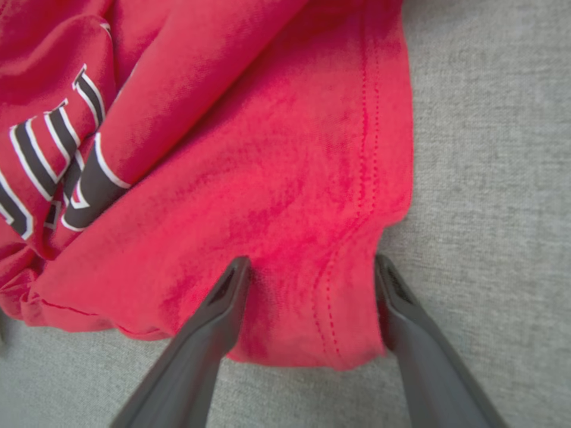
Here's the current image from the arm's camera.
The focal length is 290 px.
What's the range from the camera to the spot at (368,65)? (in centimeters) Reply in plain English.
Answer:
Approximately 11.0 centimetres.
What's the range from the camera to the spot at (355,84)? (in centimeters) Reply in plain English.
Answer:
Approximately 11.0 centimetres.
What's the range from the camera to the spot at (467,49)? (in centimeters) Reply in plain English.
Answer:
Approximately 10.1 centimetres.
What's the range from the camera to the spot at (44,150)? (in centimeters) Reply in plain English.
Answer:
Approximately 13.4 centimetres.
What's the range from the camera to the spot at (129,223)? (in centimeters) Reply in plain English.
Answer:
Approximately 12.7 centimetres.
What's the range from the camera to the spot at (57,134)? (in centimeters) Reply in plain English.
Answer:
Approximately 13.7 centimetres.
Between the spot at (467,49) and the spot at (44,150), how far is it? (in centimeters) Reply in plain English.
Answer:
Around 17.4 centimetres.
